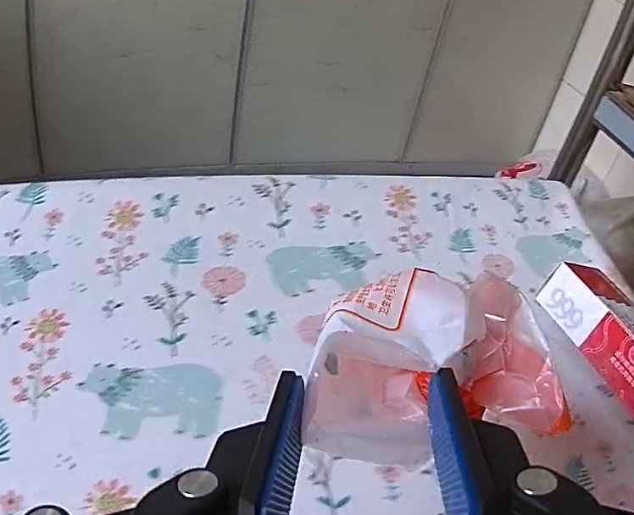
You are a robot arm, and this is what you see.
- Estimate how far from the lens the spot at 246,392 is. Round it. Say it as you would aloud.
- twenty-three centimetres
- What's the 3D distance the spot at 188,335 to the spot at 147,227? Round it. Say it as you would aloud.
- eight centimetres
- How much distance separates the camera from the spot at 147,227? Round it. Say it as you would aloud.
- twenty-nine centimetres
- In this picture, how far from the camera is the spot at 167,225? Round it. Say it as you would aloud.
- twenty-nine centimetres
- how far away is the spot at 224,423 from the camera in this shot
Round it. Say it as you would aloud.
- twenty-one centimetres
- Next, the distance between the spot at 15,284 and the spot at 167,225. Round it. Say it as you would aloud.
- nine centimetres
- Distance of the spot at 188,335 from the lens? Round it. Say it as you would aloud.
- twenty-four centimetres
